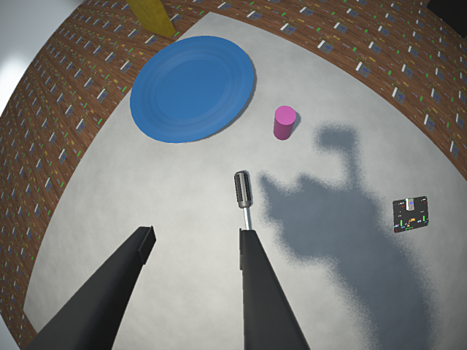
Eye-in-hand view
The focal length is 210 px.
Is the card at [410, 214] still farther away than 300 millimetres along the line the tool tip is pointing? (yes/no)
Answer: no
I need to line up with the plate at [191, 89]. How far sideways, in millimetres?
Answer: left: 62 millimetres
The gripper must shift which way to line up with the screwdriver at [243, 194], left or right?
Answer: right
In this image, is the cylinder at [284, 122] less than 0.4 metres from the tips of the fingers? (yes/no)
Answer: yes
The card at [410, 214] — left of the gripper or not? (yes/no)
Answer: no
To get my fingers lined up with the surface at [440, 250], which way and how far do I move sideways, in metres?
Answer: right: 0.405 metres
